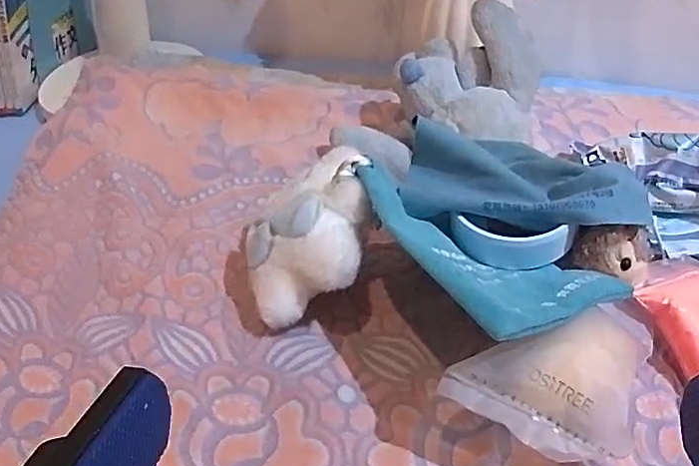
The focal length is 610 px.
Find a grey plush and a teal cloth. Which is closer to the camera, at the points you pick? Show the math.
Grey plush: pixel (478, 88), depth ≈ 36.7 cm
Teal cloth: pixel (508, 218), depth ≈ 29.3 cm
Compare the depths: 29.3 < 36.7
Closer to the camera: teal cloth
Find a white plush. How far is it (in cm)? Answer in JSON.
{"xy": [302, 242], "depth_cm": 26.9}
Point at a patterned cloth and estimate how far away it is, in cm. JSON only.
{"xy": [108, 287], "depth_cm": 28.4}
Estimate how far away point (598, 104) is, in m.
0.509
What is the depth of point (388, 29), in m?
0.562
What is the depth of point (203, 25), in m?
0.555
